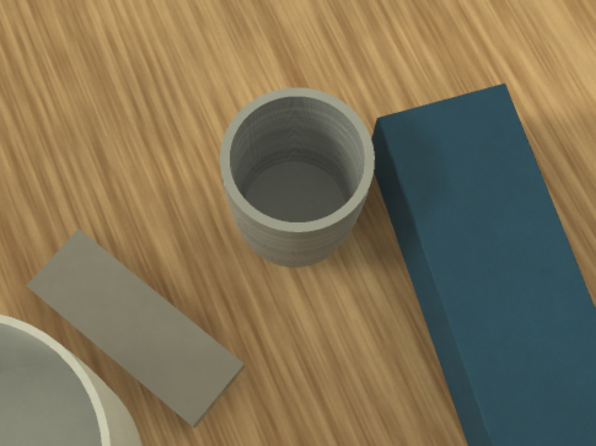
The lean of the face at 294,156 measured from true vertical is 8°.
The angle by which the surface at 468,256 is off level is 0°.
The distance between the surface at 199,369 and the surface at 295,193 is 3.1 inches.
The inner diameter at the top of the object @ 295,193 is 1.8 inches.
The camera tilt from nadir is 17°.
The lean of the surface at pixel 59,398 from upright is 90°.
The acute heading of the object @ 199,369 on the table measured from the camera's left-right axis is 39°.
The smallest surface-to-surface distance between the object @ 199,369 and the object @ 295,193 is 1.4 inches.
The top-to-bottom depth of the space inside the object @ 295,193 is 2.2 inches.
